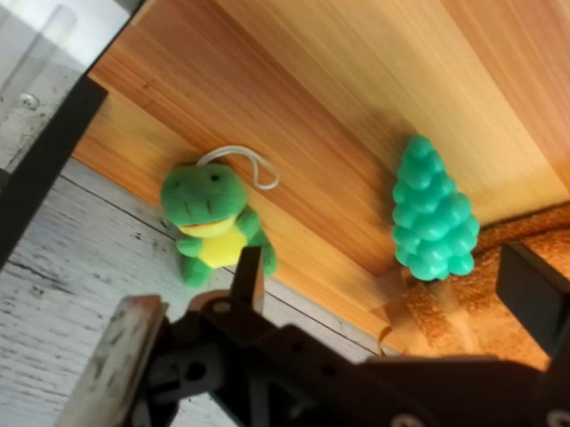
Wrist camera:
- Which side of the image centre is crowded by the bumpy teal toy at (436, 229), right or left? Return JSON.
- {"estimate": "right"}
- To give the bumpy teal toy at (436, 229) more sideways clearance from the small green frog-like plush toy at (204, 197), which way should the bumpy teal toy at (436, 229) be slid in the image, right or left? Return JSON.
- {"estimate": "right"}
